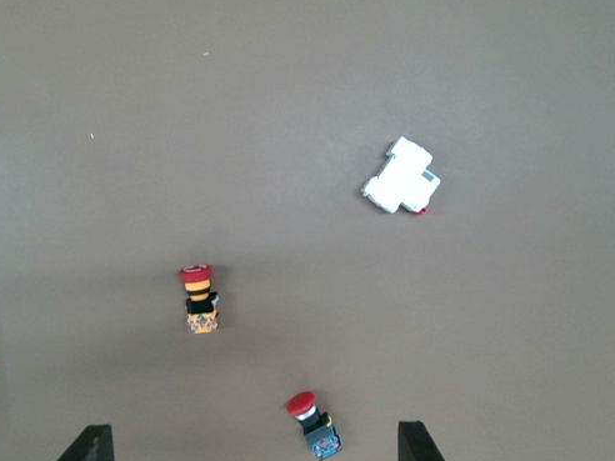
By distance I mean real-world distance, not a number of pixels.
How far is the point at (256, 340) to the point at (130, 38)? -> Roughly 15.4 inches.
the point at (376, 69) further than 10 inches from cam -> Yes.
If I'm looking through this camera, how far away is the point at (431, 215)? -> Roughly 23.1 inches.
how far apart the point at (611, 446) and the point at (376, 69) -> Roughly 21.9 inches.
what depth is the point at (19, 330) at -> Roughly 23.1 inches.
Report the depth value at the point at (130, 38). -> Roughly 22.3 inches.
